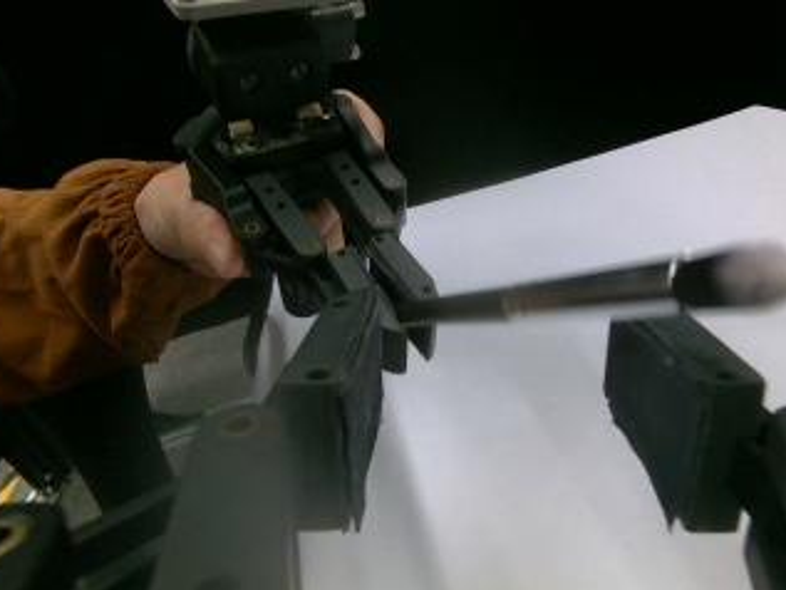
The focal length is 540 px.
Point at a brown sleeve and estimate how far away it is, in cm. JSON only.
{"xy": [55, 301], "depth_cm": 28.0}
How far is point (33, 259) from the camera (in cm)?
27.6
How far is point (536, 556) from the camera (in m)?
0.203
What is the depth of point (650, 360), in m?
0.078
